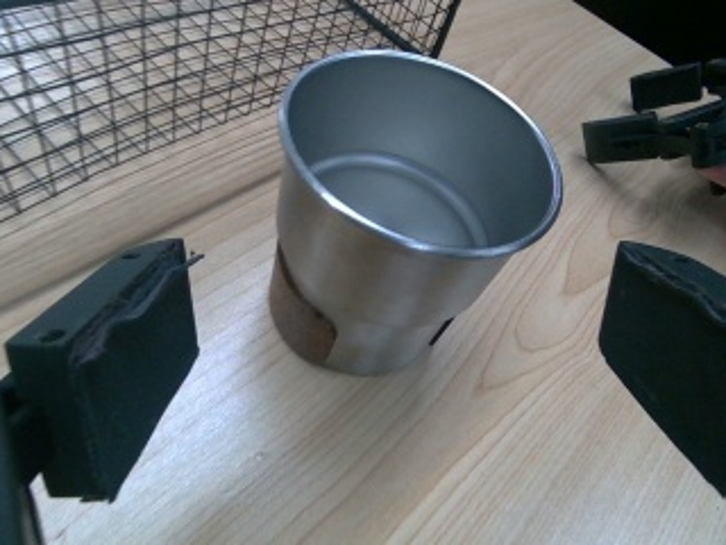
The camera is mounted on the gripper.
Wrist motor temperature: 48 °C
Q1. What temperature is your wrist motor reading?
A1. My wrist motor is reading 48 °C.

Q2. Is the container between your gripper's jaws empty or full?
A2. Empty

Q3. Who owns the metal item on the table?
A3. I can't tell who owns it from a photo.

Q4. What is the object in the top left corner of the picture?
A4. It is a black wire mesh basket or rack.

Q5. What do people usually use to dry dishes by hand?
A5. A dish towel

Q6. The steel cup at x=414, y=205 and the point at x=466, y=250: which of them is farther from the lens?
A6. the steel cup at x=414, y=205

